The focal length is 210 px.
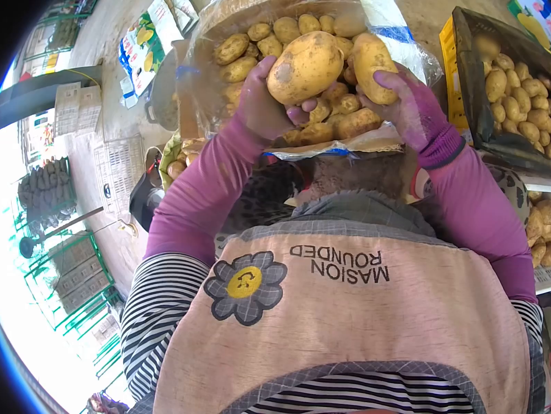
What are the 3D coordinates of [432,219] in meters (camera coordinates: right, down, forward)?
(0.281, 0.022, 0.305)

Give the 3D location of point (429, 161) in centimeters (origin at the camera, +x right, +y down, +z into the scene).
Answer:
(18.3, -5.7, 20.0)

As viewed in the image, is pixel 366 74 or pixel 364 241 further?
pixel 366 74

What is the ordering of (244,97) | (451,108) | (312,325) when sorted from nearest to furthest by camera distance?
(312,325), (244,97), (451,108)

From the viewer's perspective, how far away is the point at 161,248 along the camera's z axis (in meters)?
0.256

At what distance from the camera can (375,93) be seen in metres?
0.220

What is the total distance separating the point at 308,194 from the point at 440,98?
0.580 meters

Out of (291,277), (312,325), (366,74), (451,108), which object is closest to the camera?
(312,325)

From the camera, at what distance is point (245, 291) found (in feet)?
0.490

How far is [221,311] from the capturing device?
13.7 centimetres

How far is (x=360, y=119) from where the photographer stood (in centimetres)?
37.1

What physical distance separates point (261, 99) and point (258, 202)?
250mm

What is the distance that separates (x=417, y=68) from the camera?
0.749ft

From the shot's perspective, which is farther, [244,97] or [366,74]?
[244,97]

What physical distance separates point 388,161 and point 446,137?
0.476m

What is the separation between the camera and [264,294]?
0.482ft

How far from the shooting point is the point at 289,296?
0.139 m

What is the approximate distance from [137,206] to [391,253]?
109.2 cm

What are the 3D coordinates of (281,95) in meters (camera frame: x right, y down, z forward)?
(0.004, -0.137, 0.235)

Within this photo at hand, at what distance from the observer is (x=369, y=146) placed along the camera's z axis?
0.278 meters

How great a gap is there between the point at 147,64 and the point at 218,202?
1108 millimetres

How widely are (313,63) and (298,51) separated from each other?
0.081 feet

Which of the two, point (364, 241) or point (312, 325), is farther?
point (364, 241)
